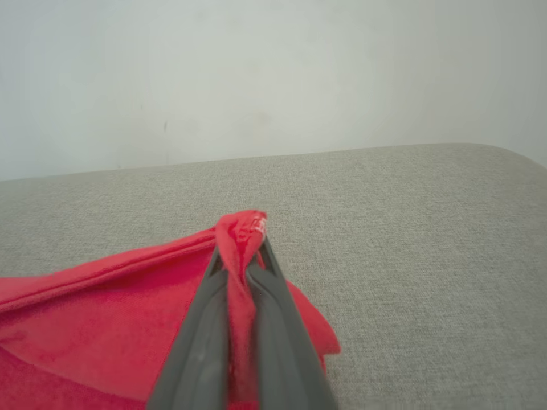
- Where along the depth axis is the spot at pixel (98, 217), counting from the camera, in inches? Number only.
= 10
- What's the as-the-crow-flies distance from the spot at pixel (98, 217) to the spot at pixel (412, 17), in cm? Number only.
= 50
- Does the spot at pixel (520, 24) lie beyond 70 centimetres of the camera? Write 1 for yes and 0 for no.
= 0
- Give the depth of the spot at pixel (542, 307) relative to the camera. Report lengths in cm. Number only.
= 17
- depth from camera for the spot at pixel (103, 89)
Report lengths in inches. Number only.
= 18
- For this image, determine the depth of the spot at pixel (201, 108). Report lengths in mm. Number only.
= 478
